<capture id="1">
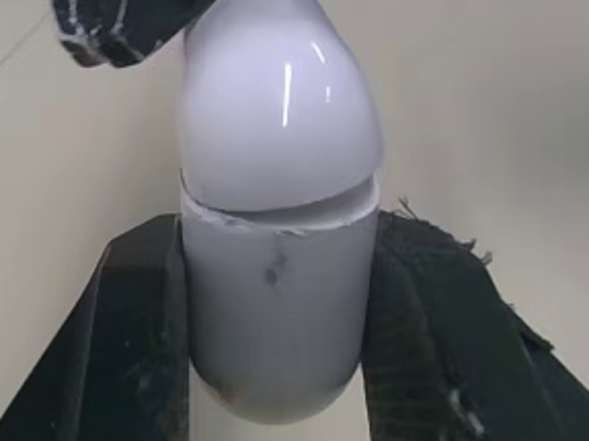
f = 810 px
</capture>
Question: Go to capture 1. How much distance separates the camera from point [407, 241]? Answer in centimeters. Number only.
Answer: 8.2

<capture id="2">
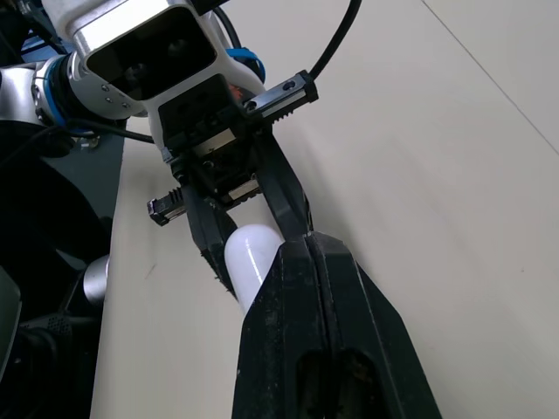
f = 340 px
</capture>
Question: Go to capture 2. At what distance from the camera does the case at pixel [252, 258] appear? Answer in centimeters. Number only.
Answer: 10.1

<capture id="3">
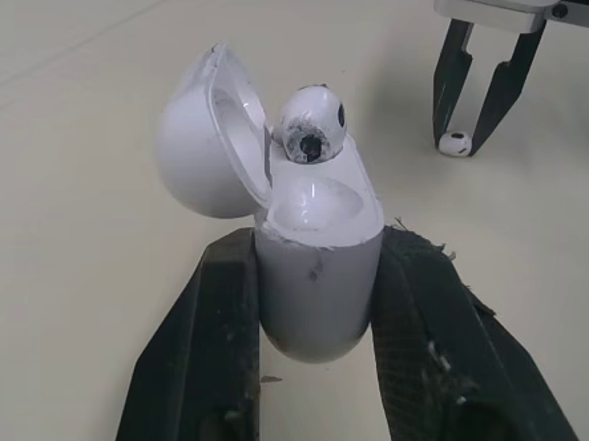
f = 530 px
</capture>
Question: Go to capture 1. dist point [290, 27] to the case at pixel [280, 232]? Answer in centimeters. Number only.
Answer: 2.0

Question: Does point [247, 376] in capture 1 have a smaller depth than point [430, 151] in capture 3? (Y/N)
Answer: Y.

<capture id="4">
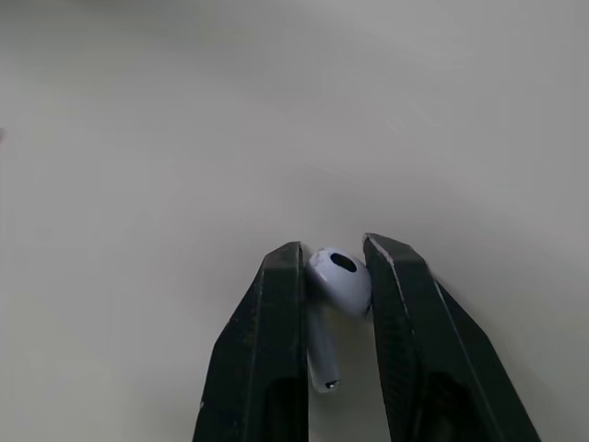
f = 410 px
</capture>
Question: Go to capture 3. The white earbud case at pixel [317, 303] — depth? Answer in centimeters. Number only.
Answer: 7.9

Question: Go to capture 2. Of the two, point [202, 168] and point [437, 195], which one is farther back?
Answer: point [437, 195]

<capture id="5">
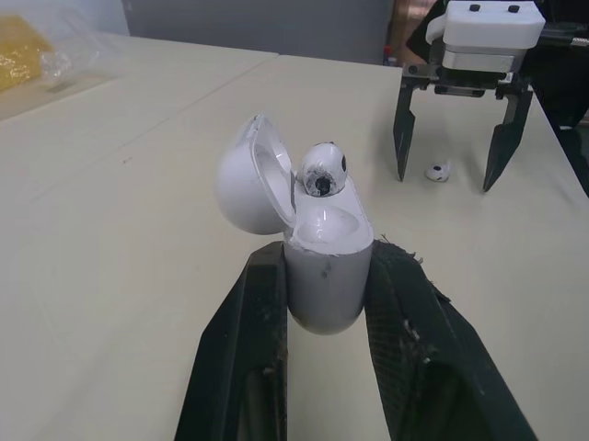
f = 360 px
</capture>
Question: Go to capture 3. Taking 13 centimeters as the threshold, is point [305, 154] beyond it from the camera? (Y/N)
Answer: N.

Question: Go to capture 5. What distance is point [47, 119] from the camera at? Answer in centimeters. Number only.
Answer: 38.5

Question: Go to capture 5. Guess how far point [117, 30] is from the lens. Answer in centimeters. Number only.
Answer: 70.6

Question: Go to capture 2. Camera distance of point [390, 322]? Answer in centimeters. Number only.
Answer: 6.4

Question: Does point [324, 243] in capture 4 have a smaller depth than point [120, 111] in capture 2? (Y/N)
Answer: Y.

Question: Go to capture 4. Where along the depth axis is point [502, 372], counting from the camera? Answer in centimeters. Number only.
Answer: 6.0

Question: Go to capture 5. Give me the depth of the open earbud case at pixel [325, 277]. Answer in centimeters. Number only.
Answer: 7.7

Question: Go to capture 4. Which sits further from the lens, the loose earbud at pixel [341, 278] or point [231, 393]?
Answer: loose earbud at pixel [341, 278]

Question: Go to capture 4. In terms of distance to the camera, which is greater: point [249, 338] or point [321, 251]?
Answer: point [321, 251]

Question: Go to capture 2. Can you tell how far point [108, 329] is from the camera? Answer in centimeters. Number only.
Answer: 26.8

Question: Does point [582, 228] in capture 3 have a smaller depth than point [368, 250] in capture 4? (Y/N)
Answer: N.

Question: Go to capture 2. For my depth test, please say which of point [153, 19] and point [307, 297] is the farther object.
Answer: point [153, 19]

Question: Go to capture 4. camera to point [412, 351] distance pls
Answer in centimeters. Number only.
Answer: 6.1

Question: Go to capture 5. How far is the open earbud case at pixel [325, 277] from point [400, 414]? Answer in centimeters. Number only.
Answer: 2.9

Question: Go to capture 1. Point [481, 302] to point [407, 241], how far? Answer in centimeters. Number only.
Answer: 1.1

